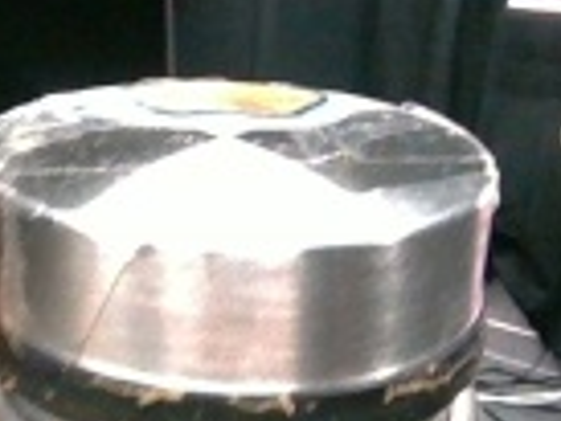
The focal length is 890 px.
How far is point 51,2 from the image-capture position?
1233 mm

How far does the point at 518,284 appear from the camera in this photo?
87.76 inches

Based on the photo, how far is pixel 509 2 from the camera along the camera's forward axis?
1873mm

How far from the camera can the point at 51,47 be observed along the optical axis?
1.26 metres

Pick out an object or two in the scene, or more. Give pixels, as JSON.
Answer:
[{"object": "silver-lidded jar", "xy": [219, 349]}]

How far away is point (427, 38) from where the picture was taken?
7.177ft

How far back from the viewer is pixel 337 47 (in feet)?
6.52
